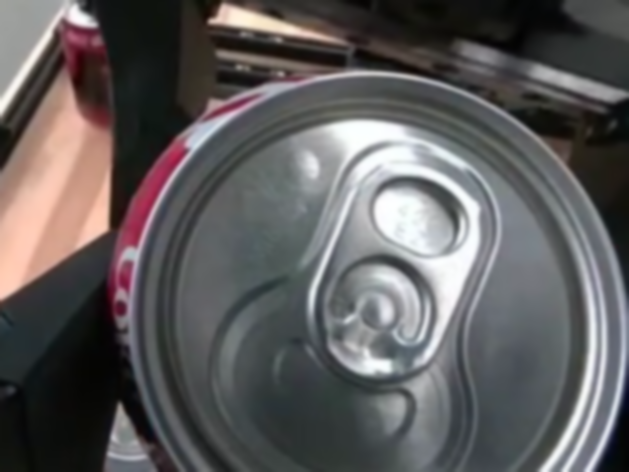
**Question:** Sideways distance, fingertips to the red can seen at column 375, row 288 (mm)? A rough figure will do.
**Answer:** right 7 mm

